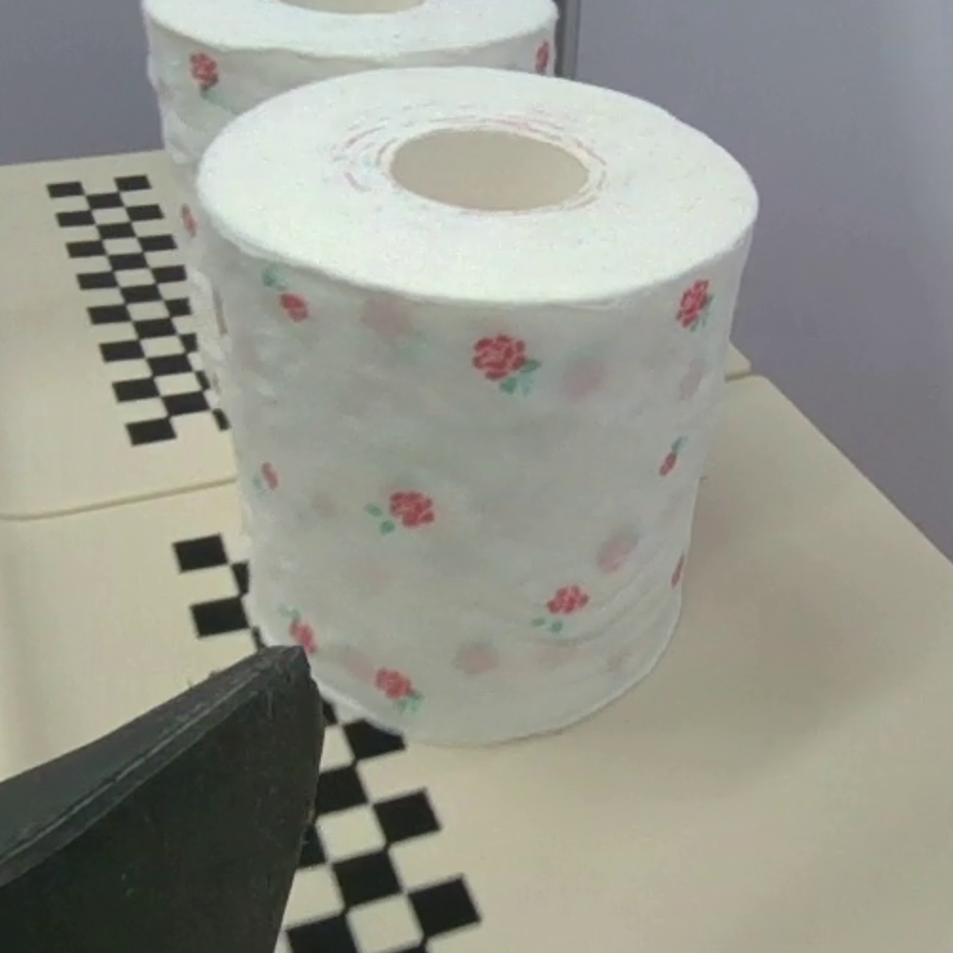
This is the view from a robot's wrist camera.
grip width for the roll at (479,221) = 9.8 centimetres
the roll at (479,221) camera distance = 23.1 centimetres
